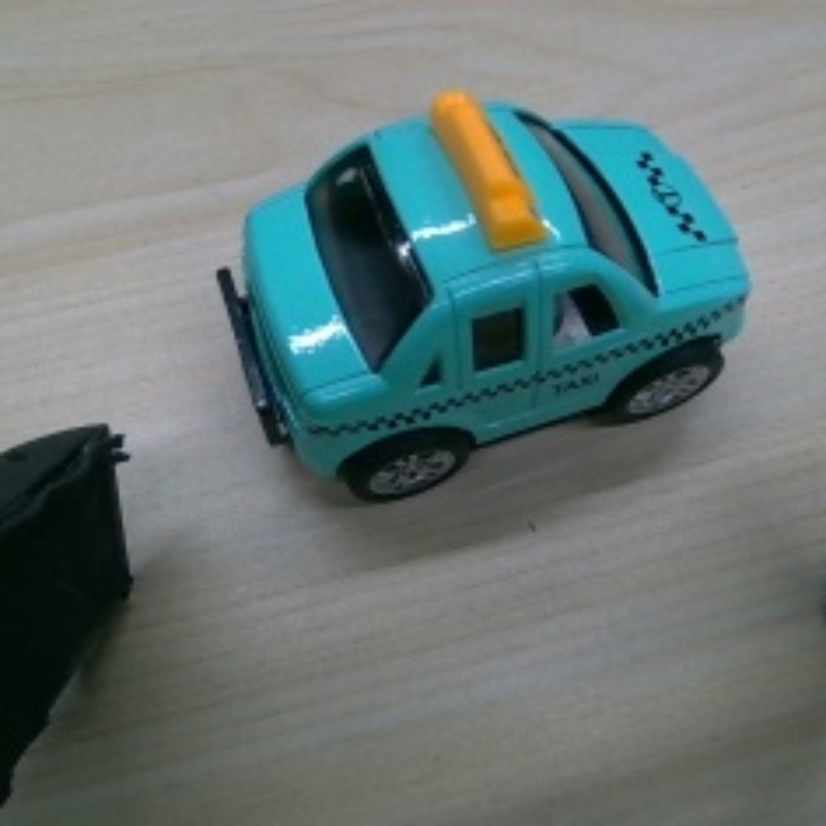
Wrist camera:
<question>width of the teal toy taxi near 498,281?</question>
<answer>0.040 m.</answer>
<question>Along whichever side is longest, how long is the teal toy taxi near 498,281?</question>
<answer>0.065 m.</answer>
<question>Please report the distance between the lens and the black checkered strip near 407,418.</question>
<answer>0.091 m.</answer>
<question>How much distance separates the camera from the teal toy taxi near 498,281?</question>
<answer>0.081 m.</answer>
